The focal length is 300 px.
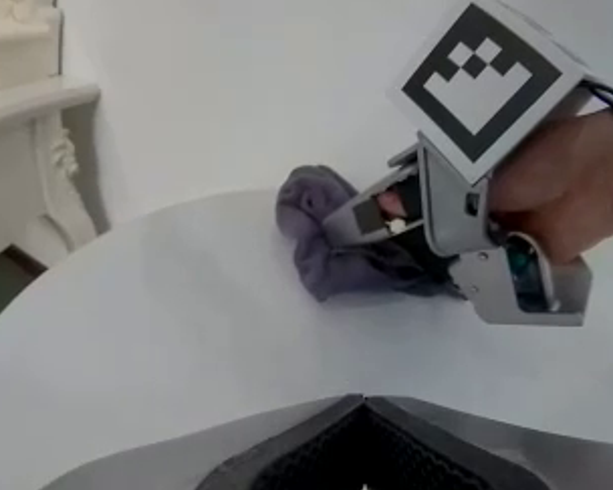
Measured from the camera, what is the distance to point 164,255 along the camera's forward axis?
0.215 metres

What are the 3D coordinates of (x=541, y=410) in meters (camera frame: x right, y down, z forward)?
(0.160, 0.118, 0.160)

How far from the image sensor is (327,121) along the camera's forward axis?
0.416 metres

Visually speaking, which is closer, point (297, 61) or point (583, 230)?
point (583, 230)

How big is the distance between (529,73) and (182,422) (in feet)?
0.695

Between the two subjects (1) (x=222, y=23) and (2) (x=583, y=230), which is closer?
(2) (x=583, y=230)

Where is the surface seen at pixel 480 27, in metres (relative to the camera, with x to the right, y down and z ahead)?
(0.069, -0.092, 0.098)

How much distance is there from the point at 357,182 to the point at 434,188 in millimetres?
318

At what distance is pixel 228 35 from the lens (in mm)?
393

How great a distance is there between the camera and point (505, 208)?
132 mm

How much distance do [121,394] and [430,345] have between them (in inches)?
7.35

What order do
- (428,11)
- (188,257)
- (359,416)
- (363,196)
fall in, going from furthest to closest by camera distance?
(428,11) > (188,257) > (363,196) > (359,416)

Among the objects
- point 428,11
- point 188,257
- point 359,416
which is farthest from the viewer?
point 428,11

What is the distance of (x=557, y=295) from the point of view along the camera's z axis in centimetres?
13.1

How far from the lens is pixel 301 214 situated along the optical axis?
0.782ft

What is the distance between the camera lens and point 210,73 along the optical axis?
43.1 cm

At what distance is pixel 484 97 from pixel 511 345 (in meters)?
0.197

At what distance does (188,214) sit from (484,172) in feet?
0.742

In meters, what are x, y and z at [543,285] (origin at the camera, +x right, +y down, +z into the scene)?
(0.126, 0.022, 0.134)

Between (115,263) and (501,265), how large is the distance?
238 mm

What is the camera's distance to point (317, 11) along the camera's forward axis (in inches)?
13.49

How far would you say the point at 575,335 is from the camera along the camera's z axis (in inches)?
8.82

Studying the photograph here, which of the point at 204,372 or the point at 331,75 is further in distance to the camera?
the point at 331,75
